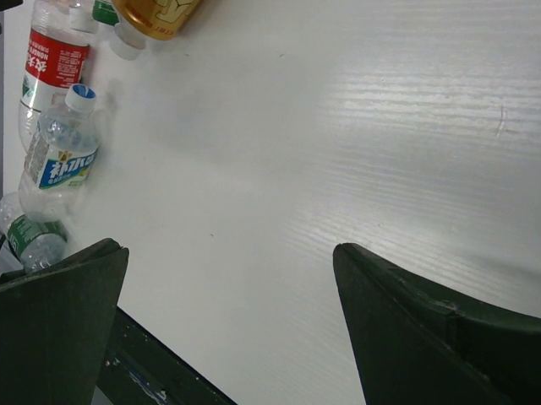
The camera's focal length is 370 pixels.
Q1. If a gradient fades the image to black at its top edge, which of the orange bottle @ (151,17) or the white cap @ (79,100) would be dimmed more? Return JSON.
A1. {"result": "the orange bottle"}

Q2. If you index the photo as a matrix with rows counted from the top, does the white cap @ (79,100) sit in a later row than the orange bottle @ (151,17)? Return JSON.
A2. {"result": "yes"}

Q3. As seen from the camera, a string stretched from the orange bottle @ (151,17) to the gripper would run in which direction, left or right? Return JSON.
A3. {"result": "right"}

